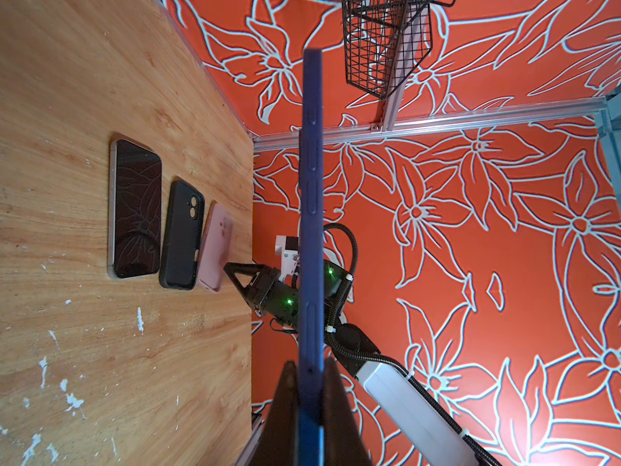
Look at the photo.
**From the camera, how far is the spot at (300, 359)?
[A] 6.8 inches
[B] 3.1 inches
[C] 32.3 inches
[D] 14.9 inches**
B

**How far away does the spot at (218, 122) sit from the point where this was shot?
[A] 12.9 inches
[B] 7.9 inches
[C] 34.4 inches
[D] 21.1 inches**
D

**Please tell me the depth of the spot at (359, 164) as seen from the camera.
[A] 30.5 inches
[B] 68.2 inches
[C] 20.4 inches
[D] 45.6 inches**
A

